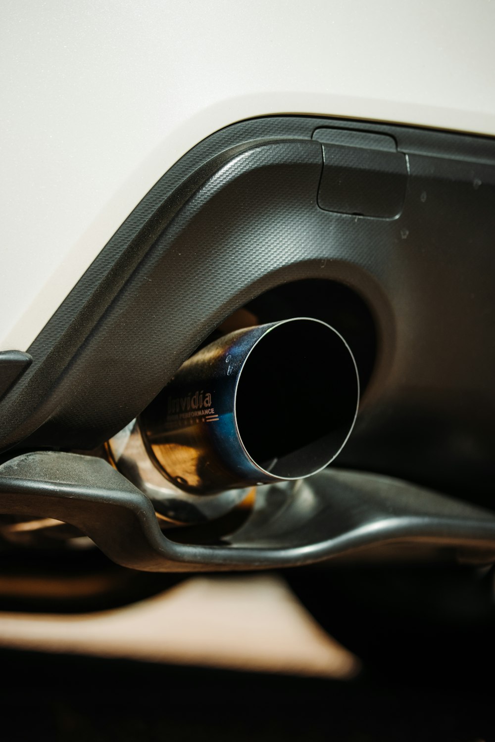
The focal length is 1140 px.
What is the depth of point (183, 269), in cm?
64.0
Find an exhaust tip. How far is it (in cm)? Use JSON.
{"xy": [297, 397], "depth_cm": 72.9}
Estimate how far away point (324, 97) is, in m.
0.644
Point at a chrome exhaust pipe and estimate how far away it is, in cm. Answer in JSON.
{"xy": [255, 408], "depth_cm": 75.1}
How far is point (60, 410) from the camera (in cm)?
63.7
